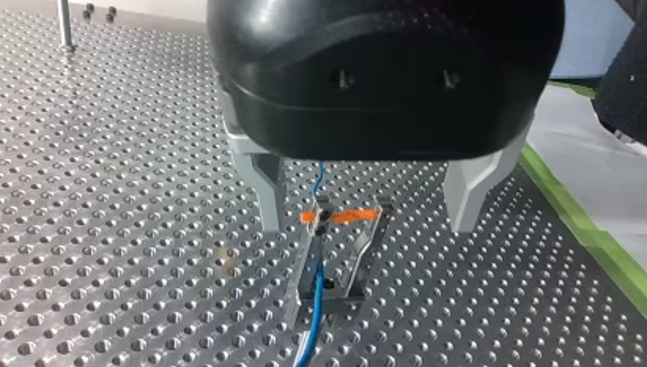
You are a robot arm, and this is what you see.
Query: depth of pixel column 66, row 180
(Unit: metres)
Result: It's roughly 0.398 metres from the lens.
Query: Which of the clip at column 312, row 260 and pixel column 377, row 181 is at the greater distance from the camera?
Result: Pixel column 377, row 181, by depth.
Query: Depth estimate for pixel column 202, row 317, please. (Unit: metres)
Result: Depth: 0.322 metres.
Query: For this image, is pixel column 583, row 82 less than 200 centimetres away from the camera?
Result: yes
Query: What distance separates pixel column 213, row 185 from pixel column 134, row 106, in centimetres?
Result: My estimate is 15.1 centimetres.
